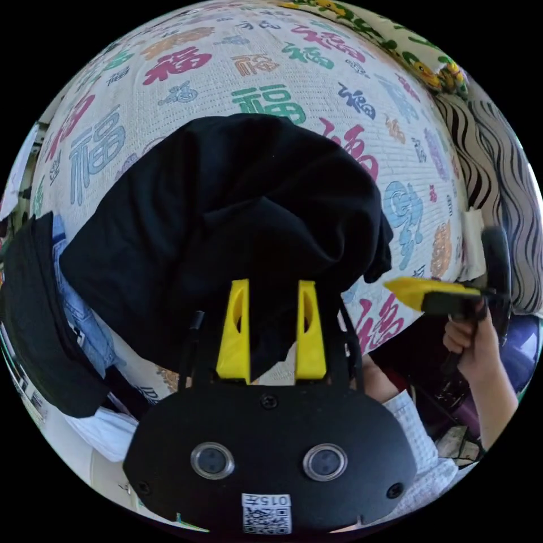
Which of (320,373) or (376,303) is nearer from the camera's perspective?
(320,373)

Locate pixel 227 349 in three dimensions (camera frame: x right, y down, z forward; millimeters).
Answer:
(-22, 35, 70)

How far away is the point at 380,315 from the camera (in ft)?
0.833

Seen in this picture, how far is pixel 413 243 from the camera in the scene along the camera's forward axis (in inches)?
8.71

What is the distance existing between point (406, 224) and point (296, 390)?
0.302m

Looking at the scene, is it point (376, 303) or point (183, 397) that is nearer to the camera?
point (183, 397)

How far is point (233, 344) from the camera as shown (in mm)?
73

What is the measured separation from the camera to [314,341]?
0.074 metres

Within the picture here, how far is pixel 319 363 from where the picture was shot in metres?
0.064

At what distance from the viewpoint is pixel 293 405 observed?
0.044 m

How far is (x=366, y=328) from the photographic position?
25.5cm

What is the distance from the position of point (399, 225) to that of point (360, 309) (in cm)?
15.5

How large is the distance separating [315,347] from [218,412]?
5.1 centimetres

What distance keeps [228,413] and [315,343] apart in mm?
50

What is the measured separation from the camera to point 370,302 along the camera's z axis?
9.33 inches

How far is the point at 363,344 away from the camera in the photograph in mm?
268

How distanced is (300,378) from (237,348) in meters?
0.032

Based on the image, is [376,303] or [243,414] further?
[376,303]

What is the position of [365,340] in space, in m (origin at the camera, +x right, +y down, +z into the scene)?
(0.180, 0.124, 0.265)

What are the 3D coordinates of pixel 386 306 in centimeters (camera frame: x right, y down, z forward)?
(21.4, 5.6, 25.1)

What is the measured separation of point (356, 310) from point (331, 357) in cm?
20.0
